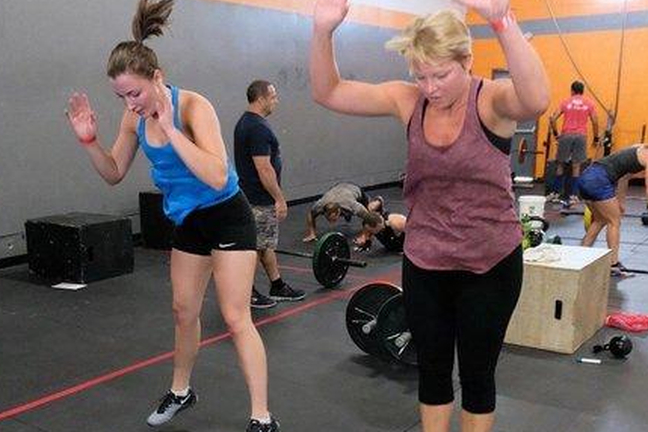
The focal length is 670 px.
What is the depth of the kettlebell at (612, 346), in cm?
311.3
